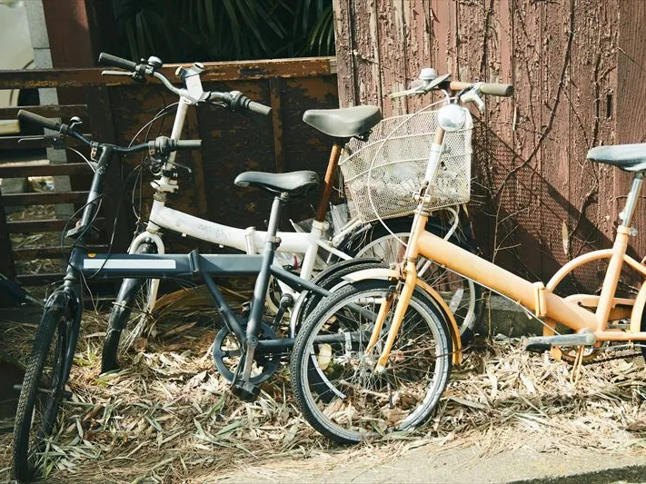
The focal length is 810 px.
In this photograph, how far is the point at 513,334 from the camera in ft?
15.8

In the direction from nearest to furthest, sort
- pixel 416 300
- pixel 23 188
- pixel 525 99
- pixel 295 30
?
pixel 416 300
pixel 525 99
pixel 295 30
pixel 23 188

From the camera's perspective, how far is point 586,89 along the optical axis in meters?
4.49

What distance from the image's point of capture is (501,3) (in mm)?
4513

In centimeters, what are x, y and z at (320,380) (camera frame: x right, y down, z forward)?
(-1, 68, 399)

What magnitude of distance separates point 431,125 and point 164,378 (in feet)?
6.74

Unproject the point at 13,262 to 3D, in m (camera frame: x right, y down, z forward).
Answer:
(-2.07, 0.14, 5.43)

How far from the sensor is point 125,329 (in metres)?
4.84

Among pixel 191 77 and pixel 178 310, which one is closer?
pixel 191 77

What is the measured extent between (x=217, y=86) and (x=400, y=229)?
1.55 meters

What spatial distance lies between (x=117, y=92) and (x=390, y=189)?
2.05 m

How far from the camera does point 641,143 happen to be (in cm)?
437

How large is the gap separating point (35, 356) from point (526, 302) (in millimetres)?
2341

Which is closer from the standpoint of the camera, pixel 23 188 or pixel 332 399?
pixel 332 399

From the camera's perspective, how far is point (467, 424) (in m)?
4.06

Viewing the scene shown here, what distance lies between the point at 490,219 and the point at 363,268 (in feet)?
3.66

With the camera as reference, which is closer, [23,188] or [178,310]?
[178,310]

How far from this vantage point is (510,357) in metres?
4.64

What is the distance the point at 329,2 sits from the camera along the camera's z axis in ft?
21.3

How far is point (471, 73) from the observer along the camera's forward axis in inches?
182

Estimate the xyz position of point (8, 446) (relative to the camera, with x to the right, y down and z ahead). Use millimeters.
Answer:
(-1611, 1048, 4164)

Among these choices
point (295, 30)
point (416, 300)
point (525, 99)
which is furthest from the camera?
point (295, 30)

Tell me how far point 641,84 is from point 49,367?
3427 mm
